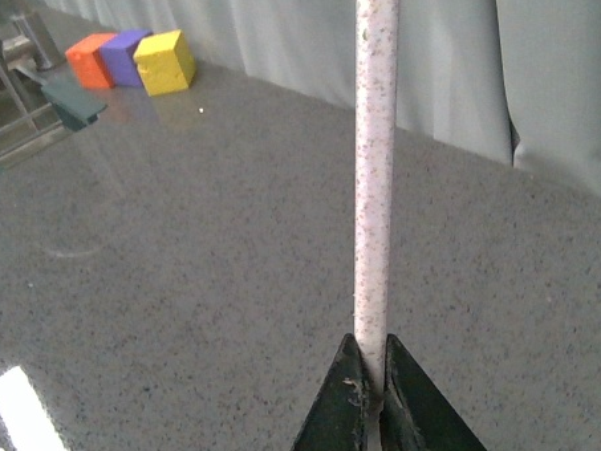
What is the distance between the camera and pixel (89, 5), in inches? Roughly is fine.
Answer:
Somewhere near 44 in.
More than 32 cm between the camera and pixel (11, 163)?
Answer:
Yes
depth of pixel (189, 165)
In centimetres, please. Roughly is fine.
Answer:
About 60 cm from the camera.
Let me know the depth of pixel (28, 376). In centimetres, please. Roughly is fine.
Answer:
41 cm from the camera.
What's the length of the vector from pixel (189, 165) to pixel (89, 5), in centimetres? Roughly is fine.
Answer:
About 73 cm.
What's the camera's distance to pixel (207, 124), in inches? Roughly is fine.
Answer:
Depth: 26 in.
